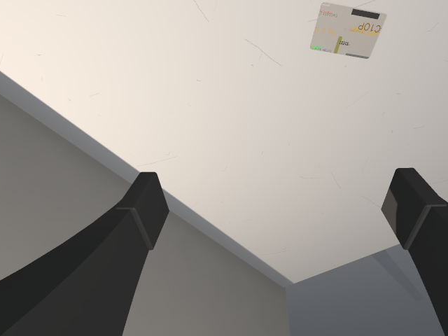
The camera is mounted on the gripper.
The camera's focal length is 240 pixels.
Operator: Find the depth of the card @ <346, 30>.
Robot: 30.0 centimetres
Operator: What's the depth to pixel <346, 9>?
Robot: 28.7 centimetres
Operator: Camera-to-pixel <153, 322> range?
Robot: 39.6 centimetres
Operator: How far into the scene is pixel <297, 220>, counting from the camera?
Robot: 52.8 centimetres
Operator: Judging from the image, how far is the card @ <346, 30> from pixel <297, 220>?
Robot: 37.7 centimetres
